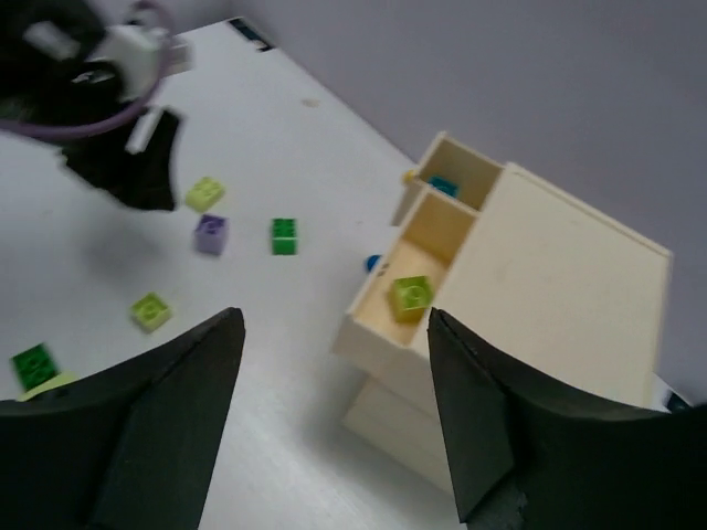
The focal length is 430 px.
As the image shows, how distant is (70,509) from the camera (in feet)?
0.209

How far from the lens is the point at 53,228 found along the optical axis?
0.537 meters

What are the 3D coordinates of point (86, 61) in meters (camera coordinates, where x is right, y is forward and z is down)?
(-0.190, 0.305, -0.150)

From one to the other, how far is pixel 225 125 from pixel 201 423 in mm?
659

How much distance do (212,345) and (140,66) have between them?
0.309 m

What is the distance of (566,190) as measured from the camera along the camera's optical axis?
1.854 ft

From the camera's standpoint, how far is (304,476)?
1.483 ft

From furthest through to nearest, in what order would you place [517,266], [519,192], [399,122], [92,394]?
[399,122] → [519,192] → [517,266] → [92,394]

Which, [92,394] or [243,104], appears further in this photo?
[243,104]

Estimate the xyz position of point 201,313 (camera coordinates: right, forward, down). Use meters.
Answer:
(-0.184, 0.520, 0.050)

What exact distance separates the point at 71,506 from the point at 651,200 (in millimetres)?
593

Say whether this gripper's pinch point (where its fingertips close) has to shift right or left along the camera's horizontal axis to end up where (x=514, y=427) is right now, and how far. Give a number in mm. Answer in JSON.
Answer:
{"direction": "right", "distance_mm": 33}

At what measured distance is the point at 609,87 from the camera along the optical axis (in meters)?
0.466

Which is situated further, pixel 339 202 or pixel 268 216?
pixel 339 202

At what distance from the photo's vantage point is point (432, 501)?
0.465m

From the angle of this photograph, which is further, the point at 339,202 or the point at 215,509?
the point at 339,202

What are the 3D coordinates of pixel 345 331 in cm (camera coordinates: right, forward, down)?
(-0.6, 31.4, 4.4)

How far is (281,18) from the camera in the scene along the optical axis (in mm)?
771

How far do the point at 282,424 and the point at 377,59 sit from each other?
54.7cm

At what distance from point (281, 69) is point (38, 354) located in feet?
1.986

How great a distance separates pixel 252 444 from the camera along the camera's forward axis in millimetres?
457

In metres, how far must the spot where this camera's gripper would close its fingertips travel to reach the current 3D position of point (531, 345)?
0.213

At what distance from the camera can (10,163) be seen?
1.877 ft

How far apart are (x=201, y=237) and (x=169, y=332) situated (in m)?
0.121

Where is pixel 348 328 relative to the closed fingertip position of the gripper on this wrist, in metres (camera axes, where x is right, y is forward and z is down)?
(0.002, 0.158, 0.024)

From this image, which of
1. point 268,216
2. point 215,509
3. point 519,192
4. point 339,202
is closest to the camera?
point 519,192

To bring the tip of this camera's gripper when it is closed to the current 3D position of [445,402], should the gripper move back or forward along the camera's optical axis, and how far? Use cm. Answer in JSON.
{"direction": "back", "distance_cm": 2.7}
